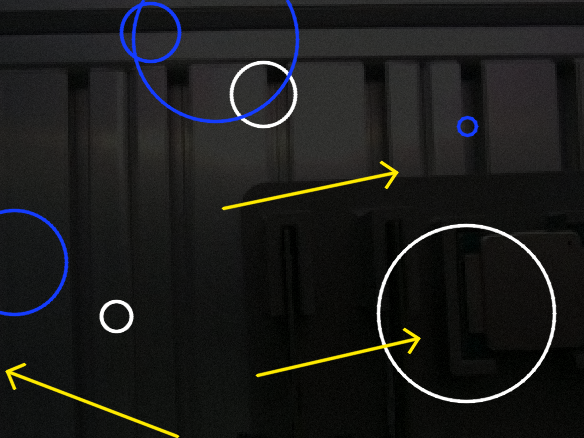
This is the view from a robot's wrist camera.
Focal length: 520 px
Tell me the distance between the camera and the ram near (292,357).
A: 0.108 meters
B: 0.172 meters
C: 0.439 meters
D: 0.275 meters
B
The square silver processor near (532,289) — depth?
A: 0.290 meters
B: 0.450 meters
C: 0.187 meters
C
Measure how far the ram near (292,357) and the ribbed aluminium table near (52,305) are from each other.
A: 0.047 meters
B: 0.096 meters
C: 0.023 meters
B
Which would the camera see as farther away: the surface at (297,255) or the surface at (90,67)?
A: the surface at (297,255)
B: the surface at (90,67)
B
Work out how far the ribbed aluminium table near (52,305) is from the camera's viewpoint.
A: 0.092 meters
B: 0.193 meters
B
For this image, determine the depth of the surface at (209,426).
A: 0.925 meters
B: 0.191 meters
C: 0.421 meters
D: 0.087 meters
B
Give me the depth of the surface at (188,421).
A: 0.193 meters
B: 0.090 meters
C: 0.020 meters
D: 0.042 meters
A
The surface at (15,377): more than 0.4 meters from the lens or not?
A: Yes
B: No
B
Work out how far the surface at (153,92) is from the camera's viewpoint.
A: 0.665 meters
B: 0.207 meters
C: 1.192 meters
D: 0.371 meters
B
